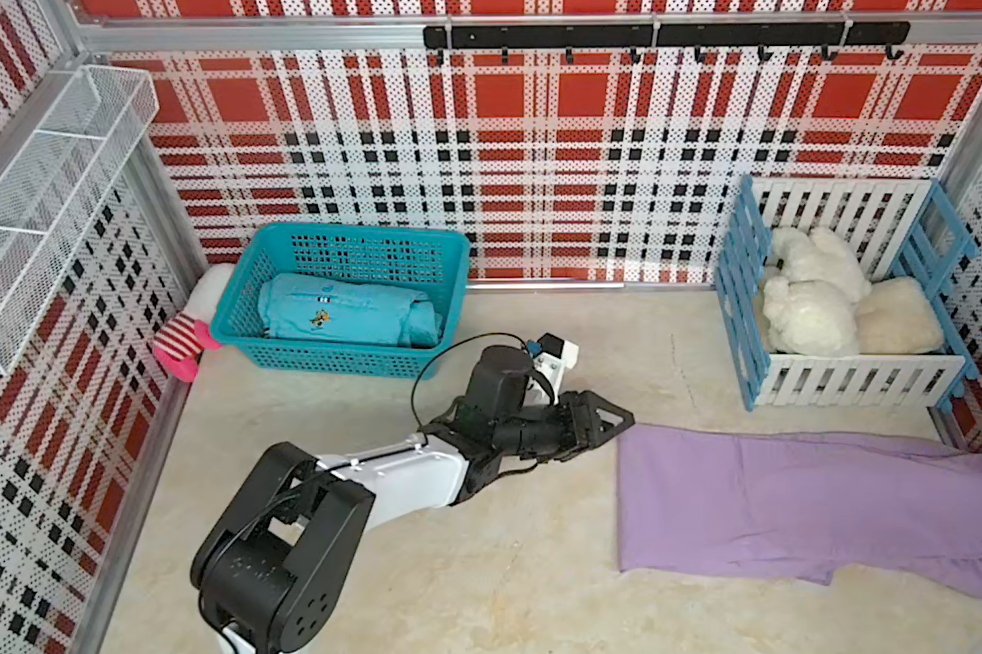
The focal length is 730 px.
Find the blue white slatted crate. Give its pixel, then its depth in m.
(912, 229), 1.152 m
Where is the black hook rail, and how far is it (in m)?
(831, 35), 0.904 m
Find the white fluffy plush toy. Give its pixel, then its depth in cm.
(817, 284), 101.8 cm
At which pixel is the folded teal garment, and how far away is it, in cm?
(362, 309), 109.4 cm
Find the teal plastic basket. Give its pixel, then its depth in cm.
(360, 301), 109.7 cm
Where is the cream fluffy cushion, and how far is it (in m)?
(896, 317), 1.076 m
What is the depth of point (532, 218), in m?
1.199
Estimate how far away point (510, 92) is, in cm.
100.5
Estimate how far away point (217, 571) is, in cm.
52.0
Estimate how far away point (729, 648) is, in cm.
86.3
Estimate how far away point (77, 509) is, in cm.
94.0
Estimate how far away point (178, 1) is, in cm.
90.0
